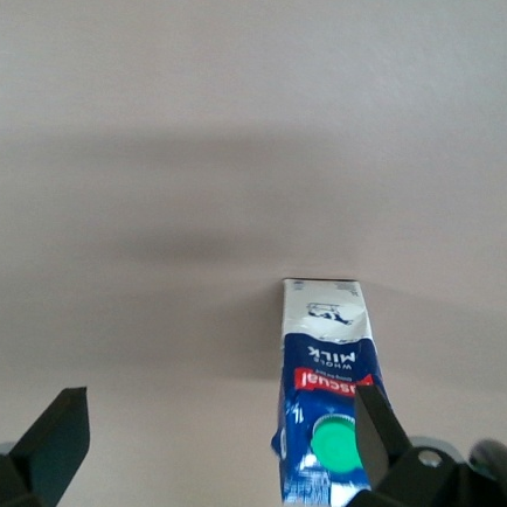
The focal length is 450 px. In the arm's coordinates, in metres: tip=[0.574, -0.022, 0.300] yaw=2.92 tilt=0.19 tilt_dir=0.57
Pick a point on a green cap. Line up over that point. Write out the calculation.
Green cap: at (333, 439)
Going straight down, the gripper lands at: (278, 213)
Offset right in the picture ≈ 0.049 m
Offset up in the picture ≈ -0.098 m
Picture right, in the arm's axes = (cos(yaw), sin(yaw)) = (cos(2.92), sin(2.92)) = (-0.976, 0.220)
Picture up, in the arm's axes = (-sin(yaw), cos(yaw)) = (-0.220, -0.976)
Move = offset right × picture right + offset up × picture up = 0.049 × (-0.976, 0.220) + (-0.098) × (-0.220, -0.976) = (-0.026, 0.106) m
Target = tip + move = (0.574, -0.022) + (-0.026, 0.106) = (0.548, 0.084) m
Distance to move = √((-0.026)² + 0.106²) = 0.109 m
Lined up already (within 0.02 m)? 0.109 ≥ 0.02, so no
